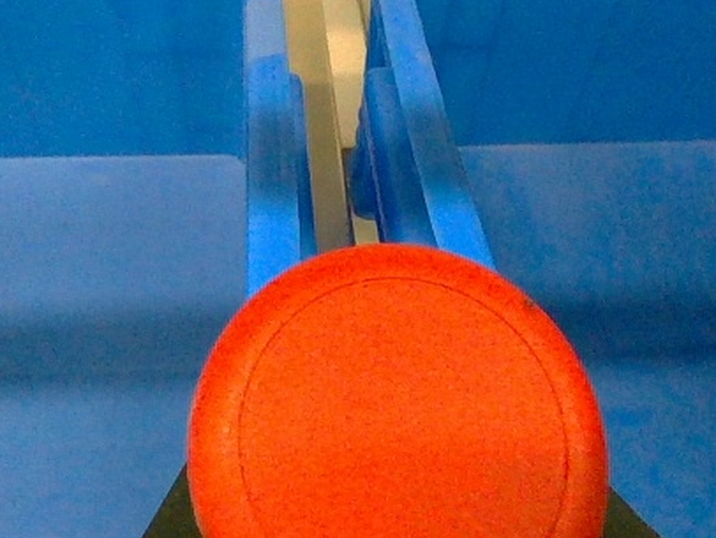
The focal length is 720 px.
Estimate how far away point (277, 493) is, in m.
0.06
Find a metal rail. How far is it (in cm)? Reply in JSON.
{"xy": [305, 57], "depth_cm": 48.9}
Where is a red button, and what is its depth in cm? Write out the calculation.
Location: (397, 443)
Endpoints: (189, 440), (605, 440)
Span in the image = 605 − 189 = 416 px
True span ≈ 3.7 cm
Depth = focal length × true span ÷ span in the image = 720 × 3.7 ÷ 416 = 6.4 cm
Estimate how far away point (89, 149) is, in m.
0.43
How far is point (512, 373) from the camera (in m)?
0.06
